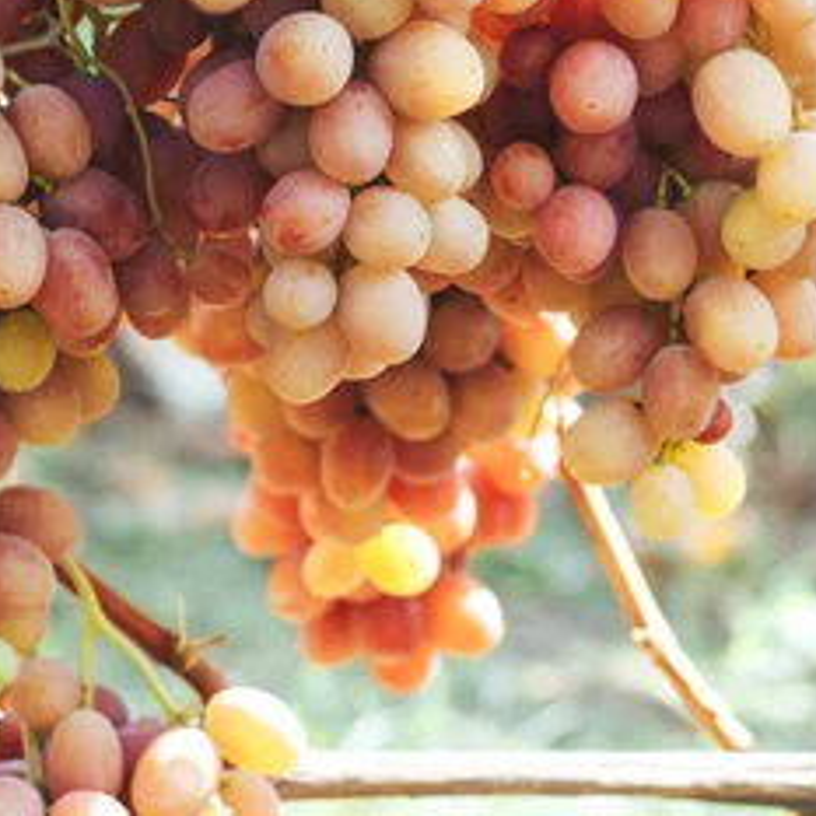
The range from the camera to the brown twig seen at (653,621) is 41 inches.
